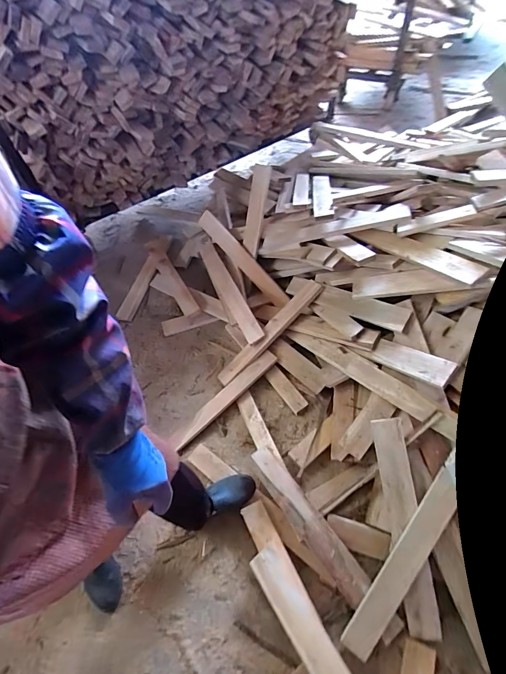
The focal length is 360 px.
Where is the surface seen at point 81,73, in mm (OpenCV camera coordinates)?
(-554, -850, 1158)

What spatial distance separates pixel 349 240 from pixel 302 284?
0.762 feet

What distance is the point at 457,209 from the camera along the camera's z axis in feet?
3.70

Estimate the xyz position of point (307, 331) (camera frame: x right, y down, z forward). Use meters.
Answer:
(0.196, -0.018, 1.292)

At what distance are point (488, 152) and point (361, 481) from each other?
3.464 ft

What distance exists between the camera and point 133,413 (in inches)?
16.06

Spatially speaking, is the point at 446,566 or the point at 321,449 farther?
the point at 321,449

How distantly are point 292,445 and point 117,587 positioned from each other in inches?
24.85

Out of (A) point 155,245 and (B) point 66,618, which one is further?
(A) point 155,245

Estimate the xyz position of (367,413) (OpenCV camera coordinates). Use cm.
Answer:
(34.1, 22.8, 107.4)

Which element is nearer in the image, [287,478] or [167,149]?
[287,478]

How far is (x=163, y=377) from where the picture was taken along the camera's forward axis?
132.2 cm

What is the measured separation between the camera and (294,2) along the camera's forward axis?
138.2cm

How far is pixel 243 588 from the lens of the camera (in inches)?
38.03

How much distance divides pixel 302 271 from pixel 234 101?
81.2 centimetres

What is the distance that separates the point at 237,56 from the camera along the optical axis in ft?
4.59

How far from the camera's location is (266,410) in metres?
1.24

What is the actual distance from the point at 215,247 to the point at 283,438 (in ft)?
2.76

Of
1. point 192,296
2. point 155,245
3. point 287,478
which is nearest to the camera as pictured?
point 287,478

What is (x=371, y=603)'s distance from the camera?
884mm

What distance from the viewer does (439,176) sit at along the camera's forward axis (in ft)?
4.34

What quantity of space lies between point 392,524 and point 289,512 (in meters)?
0.27

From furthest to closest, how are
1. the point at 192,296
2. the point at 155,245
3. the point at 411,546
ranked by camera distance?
the point at 155,245
the point at 192,296
the point at 411,546
